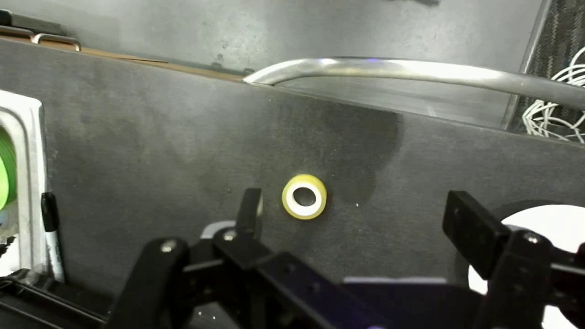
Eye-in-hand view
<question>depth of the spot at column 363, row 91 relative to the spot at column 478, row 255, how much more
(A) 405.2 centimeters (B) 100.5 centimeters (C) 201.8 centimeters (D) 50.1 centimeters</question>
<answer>(B)</answer>
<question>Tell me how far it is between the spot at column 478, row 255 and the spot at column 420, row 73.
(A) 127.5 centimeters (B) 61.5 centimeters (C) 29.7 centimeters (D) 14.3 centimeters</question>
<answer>(C)</answer>
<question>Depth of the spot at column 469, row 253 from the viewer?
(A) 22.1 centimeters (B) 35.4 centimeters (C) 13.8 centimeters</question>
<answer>(C)</answer>
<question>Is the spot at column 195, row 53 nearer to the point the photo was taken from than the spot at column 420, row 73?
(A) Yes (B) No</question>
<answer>(B)</answer>
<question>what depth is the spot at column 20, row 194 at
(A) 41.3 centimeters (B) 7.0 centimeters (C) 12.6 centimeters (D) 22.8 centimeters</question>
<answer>(A)</answer>
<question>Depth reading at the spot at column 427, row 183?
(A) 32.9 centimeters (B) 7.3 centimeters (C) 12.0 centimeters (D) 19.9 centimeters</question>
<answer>(A)</answer>
